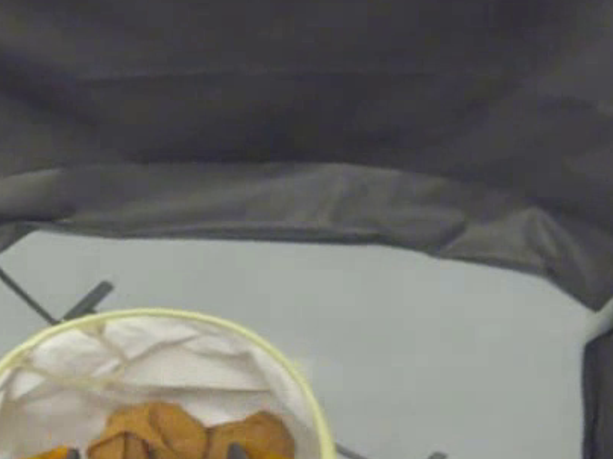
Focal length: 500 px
Of the surface at x=408, y=100 and the surface at x=386, y=32, the one in front from the camera's view is the surface at x=386, y=32.
A straight line from the surface at x=472, y=105 to the surface at x=386, y=32 would be 237 millimeters long.
The camera is separated from the surface at x=472, y=105 by 941 millimeters.
The surface at x=361, y=46 has a depth from the camera of 872 millimeters.
